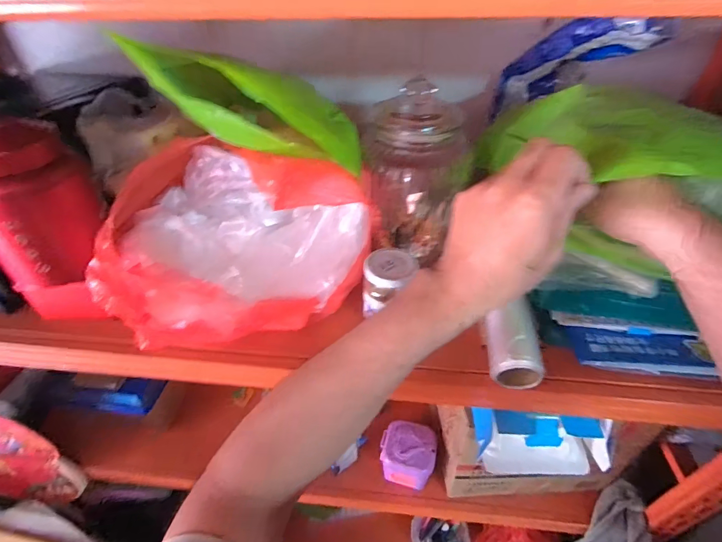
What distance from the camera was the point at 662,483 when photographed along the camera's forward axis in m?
0.60

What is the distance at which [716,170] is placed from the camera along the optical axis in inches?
10.82

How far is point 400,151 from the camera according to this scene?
0.41 metres

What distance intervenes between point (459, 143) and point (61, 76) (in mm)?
734

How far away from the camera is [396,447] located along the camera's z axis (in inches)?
23.97

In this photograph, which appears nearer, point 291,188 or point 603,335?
point 291,188

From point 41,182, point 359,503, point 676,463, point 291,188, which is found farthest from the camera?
point 359,503

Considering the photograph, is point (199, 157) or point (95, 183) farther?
point (95, 183)

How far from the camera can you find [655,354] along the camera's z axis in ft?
1.21

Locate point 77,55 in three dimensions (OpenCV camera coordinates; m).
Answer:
(-0.511, -0.389, 0.671)

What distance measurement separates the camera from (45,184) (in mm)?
392

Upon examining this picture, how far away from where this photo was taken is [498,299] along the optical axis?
0.27m

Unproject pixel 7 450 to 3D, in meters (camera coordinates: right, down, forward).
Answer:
(-0.602, 0.305, 0.633)

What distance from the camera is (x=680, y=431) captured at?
21.30 inches

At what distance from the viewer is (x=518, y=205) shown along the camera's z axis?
0.25 meters

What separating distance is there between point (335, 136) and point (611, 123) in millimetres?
263

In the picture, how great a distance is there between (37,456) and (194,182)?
574mm

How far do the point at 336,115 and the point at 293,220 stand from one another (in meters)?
0.14

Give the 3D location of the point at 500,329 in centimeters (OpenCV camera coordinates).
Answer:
(14.6, 6.2, 39.1)

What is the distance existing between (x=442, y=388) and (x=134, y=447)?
70.1 cm

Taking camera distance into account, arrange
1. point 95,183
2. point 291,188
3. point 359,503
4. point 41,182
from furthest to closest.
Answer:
point 359,503 > point 95,183 > point 41,182 > point 291,188

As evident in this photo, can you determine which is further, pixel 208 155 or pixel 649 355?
pixel 208 155

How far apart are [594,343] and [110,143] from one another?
650mm
